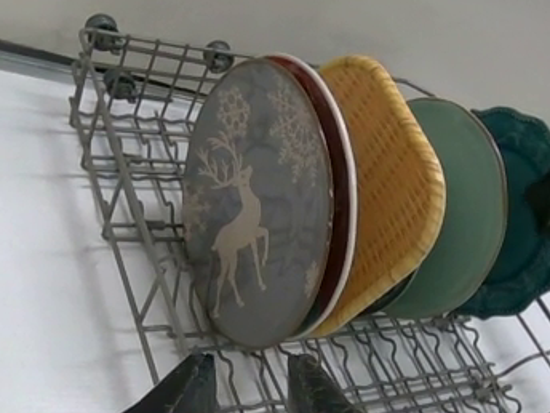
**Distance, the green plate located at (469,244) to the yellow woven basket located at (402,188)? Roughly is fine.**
about 97 millimetres

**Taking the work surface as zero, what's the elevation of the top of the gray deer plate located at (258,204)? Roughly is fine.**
about 192 millimetres

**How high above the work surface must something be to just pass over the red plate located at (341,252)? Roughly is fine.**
about 205 millimetres

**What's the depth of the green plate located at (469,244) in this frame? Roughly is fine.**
about 503 millimetres

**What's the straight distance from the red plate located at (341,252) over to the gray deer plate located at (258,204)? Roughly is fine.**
about 77 millimetres

